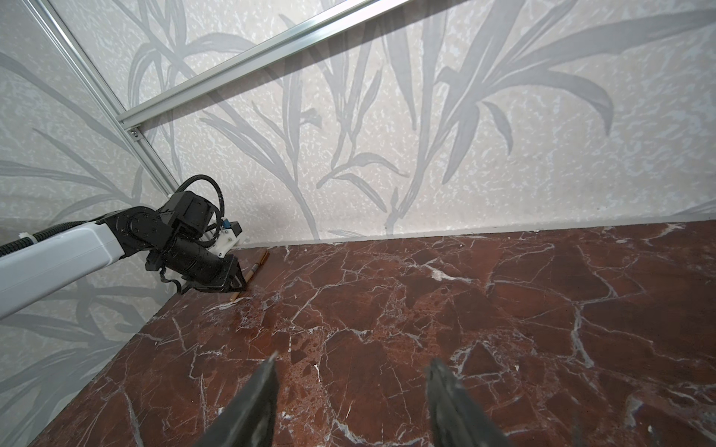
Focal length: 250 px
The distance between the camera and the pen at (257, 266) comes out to six hundred forty-four millimetres.
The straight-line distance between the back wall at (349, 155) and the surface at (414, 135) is one hundred thirty-seven millimetres.
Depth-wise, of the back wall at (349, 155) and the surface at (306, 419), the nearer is the surface at (306, 419).
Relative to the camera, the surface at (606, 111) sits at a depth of three hundred sixty-three millimetres.
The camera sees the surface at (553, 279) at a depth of three hundred sixty-four millimetres.
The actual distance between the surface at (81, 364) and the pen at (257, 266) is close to four hundred fourteen millimetres.
